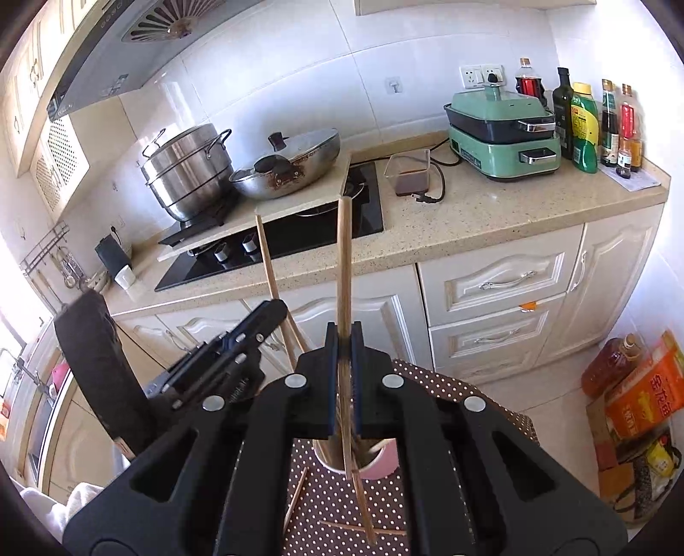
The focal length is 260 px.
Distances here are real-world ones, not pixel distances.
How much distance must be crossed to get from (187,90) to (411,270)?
1057 millimetres

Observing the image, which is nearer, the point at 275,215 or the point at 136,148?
the point at 275,215

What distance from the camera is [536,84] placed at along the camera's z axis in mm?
499

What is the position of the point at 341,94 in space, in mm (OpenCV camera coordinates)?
(-12, -575, 769)

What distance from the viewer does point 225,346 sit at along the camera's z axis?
16.8 centimetres

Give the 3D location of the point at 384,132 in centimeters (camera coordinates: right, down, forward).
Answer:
(14.1, -46.4, 84.6)

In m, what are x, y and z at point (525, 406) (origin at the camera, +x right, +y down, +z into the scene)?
(0.696, 0.552, 0.726)

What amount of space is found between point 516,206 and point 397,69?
0.608 metres

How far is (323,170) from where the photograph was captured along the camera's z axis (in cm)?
60.9

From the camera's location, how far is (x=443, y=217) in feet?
1.610

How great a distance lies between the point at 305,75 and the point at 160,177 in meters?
0.572

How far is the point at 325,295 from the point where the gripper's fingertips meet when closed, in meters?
0.428

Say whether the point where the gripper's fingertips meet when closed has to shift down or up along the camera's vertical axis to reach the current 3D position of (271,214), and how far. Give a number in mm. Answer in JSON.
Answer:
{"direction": "up", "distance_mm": 151}

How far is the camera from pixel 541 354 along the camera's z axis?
700mm

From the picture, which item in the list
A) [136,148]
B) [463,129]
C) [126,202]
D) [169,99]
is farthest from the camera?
[126,202]

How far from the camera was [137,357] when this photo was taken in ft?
2.888

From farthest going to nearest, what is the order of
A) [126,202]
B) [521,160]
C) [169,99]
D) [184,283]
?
[126,202] > [169,99] > [184,283] > [521,160]

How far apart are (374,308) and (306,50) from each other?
840 millimetres

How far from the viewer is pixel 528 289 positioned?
1.666 feet

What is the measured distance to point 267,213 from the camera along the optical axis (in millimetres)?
599

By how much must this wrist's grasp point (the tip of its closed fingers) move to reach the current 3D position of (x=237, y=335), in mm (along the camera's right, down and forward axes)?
(-74, 13, 35)

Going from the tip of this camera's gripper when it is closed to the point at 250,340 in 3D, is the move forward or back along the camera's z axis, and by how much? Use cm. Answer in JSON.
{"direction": "forward", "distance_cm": 2.6}

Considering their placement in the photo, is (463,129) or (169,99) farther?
(169,99)

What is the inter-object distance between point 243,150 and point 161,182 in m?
0.399

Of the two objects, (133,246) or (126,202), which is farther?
(133,246)

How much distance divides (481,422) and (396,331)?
23.05 inches

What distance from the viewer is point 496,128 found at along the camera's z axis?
1.413 feet
